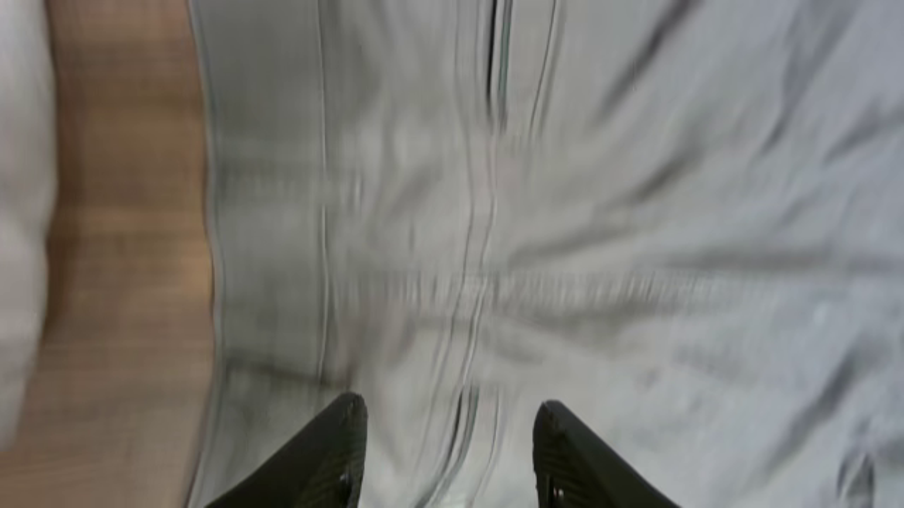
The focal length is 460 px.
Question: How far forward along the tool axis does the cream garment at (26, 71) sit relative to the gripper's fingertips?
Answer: 6 cm

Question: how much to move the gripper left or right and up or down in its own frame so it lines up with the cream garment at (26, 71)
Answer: left 11 cm / up 6 cm

